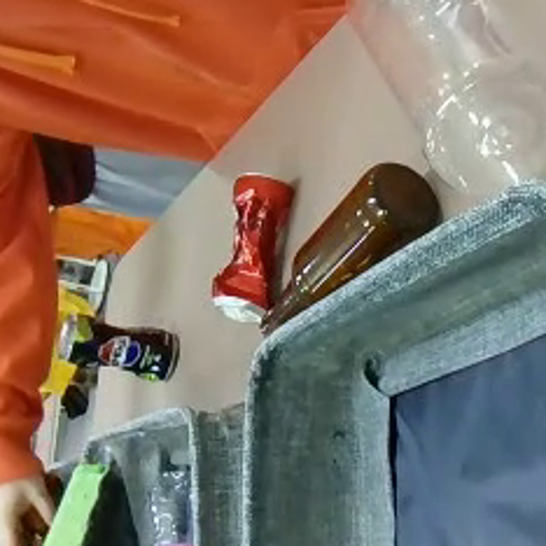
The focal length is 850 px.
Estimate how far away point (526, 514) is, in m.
0.400
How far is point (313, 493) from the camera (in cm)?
52.3
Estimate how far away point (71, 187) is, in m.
2.287
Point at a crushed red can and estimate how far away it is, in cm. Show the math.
Location: (262, 199)
Opposite edges: (237, 318), (266, 176)
Size in pixels = √((266 − 237)² + (318 − 176)²) = 145 px
Physical size ≈ 12.5 cm
Depth = focal length × physical size ÷ size in pixels = 850 × 12.5 ÷ 145 = 73.3 cm
